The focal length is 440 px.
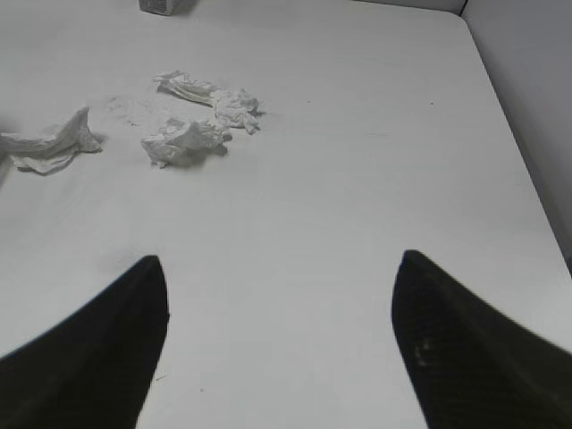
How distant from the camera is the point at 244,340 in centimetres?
30.8

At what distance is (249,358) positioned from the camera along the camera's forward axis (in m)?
0.300

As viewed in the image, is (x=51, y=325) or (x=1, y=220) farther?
(x=1, y=220)

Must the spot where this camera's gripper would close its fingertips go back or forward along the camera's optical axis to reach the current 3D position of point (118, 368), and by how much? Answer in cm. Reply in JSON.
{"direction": "back", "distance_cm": 3.3}

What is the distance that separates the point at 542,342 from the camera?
0.078 meters

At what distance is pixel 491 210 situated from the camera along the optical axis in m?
0.409

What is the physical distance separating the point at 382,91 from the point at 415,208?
16.7cm

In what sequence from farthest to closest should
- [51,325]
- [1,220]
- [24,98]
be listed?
[24,98] → [1,220] → [51,325]

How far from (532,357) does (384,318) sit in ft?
0.879

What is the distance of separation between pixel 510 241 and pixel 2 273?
0.408 metres

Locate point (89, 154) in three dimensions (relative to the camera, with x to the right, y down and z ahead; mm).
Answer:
(-177, -39, 395)

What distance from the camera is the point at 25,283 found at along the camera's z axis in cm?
31.5

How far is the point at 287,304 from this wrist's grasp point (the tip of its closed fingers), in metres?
0.214

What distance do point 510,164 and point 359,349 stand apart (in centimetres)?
26.6

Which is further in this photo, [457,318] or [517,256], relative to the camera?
[517,256]

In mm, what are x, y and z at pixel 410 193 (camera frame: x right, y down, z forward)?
(115, -4, 411)

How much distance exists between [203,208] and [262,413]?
167 mm

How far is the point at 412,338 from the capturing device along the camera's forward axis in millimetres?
109

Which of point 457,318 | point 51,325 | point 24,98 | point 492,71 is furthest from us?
point 492,71

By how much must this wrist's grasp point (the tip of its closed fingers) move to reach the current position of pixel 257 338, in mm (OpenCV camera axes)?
(-20, 73, 188)

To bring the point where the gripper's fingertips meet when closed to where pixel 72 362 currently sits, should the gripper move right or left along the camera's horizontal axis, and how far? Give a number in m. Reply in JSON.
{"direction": "left", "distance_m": 0.034}

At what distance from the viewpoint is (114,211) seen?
1.185 feet

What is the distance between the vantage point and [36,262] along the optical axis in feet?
1.069

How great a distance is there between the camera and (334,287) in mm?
341

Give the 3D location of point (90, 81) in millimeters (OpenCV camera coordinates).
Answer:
(-203, -120, 455)

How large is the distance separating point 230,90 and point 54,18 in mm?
234

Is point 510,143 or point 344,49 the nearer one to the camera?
point 510,143
